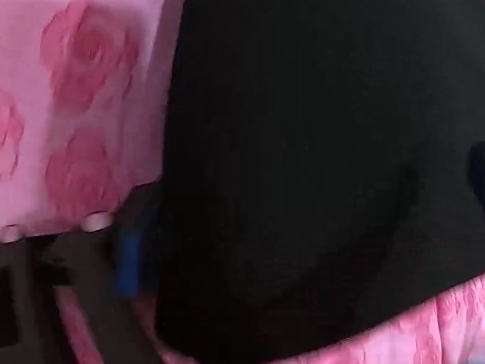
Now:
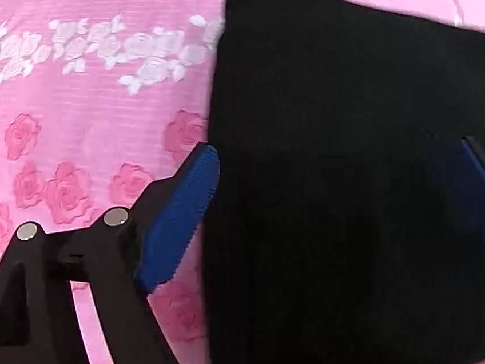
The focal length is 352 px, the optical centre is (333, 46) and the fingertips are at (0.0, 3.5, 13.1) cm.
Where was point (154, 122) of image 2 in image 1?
[30, 2]
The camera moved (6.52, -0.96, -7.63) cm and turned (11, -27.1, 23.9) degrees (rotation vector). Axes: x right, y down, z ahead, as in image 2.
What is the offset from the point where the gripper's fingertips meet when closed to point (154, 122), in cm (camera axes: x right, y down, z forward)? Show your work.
In image 1: (30, 2)
Lens distortion: too large to triangulate
Depth ≈ 19.6 cm
Right of the camera ≈ -11.2 cm
Down from the camera ≈ 4.7 cm
From the fingertips = (right, down, depth) − fingertips = (-11.2, 4.7, 19.6) − (0.0, 3.5, 13.1) = (-11.2, 1.2, 6.5) cm
Is that point where the fingertips would close? no
